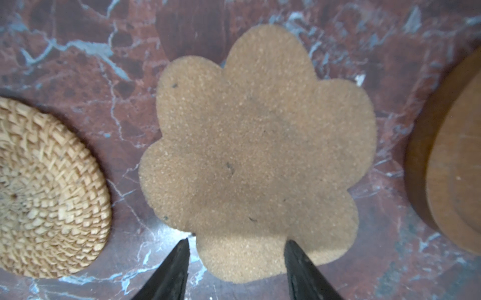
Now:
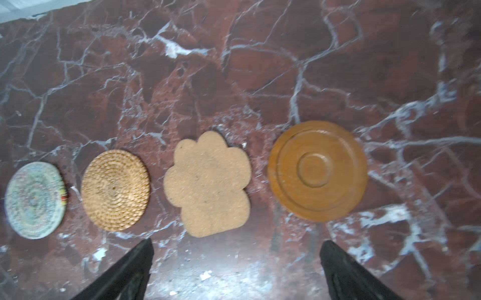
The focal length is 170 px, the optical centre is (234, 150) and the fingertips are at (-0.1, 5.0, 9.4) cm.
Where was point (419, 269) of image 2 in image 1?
out of view
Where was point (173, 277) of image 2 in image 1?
out of view
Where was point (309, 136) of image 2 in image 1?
out of view
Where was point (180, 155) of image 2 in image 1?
[176, 109]
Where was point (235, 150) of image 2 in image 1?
[341, 89]
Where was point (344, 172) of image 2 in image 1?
out of view
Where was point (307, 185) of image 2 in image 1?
out of view
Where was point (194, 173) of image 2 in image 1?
[220, 156]
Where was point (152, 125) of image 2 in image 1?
[75, 16]
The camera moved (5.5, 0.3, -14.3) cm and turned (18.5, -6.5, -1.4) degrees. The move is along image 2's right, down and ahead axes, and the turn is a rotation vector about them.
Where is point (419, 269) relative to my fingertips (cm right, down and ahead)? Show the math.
Same point in image 1: out of view, so can't triangulate
Depth ≈ 18.4 cm
Right of the camera ≈ 20.2 cm
Down from the camera ≈ 12.1 cm
Offset = (right, down, depth) − fingertips = (20.2, 12.1, 18.4) − (-0.1, 5.0, 9.4) = (20.3, 7.1, 9.0) cm
Between the fingers? no
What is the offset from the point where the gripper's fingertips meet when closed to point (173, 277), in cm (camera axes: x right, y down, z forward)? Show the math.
Same point in image 1: out of view, so can't triangulate
Depth ≈ 22.4 cm
Right of the camera ≈ -8.0 cm
Down from the camera ≈ 15.7 cm
Offset = (right, down, depth) − fingertips = (-8.0, 15.7, 22.4) − (-0.1, 5.0, 9.4) = (-7.9, 10.7, 13.0) cm
Between the fingers? no
